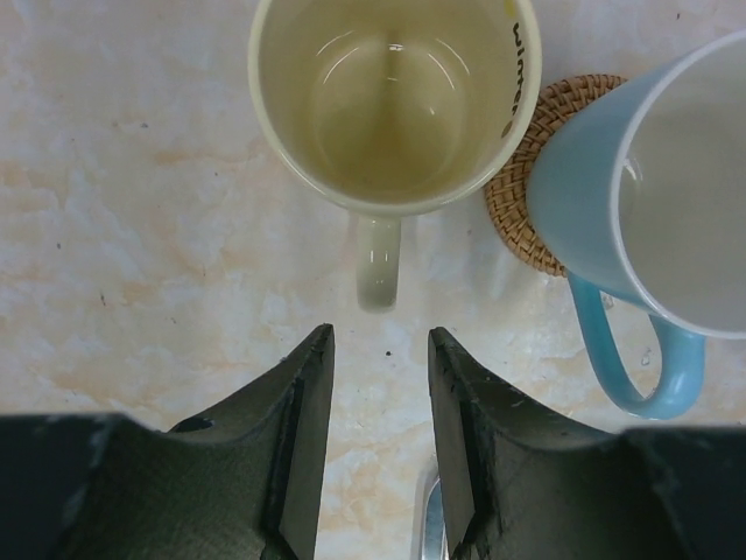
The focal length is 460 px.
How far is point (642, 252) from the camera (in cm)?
20.4
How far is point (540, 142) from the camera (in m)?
0.218
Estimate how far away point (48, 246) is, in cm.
23.0
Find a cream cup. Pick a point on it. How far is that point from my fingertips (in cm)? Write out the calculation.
Where the fingertips would meet: pixel (381, 339), depth ≈ 14.9 cm
Cream cup: pixel (394, 99), depth ≈ 21.6 cm
Forward = object depth - fingertip depth = 21.6 - 14.9 = 6.7 cm
Right of the fingertips ≈ 0.6 cm
Down from the fingertips ≈ -10.5 cm
Total distance = √(forward² + right² + down²) = √(6.7² + 0.6² + (-10.5)²) = 12.5 cm
